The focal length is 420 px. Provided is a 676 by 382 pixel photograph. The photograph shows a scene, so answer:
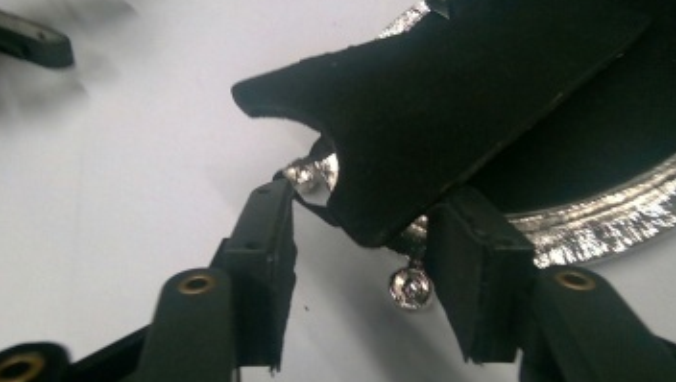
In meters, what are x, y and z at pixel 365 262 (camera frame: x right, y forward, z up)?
(0.009, 0.131, -0.022)

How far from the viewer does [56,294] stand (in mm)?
153

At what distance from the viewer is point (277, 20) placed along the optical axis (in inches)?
8.32

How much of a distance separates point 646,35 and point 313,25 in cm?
13.3

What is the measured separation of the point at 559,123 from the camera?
4.49 inches

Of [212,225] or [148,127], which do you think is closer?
[212,225]

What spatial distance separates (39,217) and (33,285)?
34mm

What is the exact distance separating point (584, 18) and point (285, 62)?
0.119m

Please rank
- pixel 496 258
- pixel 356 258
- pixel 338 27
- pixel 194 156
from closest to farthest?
1. pixel 496 258
2. pixel 356 258
3. pixel 194 156
4. pixel 338 27

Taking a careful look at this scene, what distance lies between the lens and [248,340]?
70 mm

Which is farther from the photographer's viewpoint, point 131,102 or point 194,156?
point 131,102

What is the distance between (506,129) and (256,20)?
160mm

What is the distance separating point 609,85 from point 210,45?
179mm

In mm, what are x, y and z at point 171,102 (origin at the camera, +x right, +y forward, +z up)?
(-80, 198, 43)

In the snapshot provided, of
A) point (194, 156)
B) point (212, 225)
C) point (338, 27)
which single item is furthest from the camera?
point (338, 27)

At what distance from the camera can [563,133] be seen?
112mm

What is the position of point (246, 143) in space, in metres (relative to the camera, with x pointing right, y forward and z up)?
(-0.038, 0.171, 0.020)

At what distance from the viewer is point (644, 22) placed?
128mm

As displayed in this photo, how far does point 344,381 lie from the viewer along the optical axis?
0.114 meters

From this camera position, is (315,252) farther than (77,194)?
No

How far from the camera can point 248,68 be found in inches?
7.74

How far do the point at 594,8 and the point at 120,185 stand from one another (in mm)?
190

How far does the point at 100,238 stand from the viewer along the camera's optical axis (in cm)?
16.3
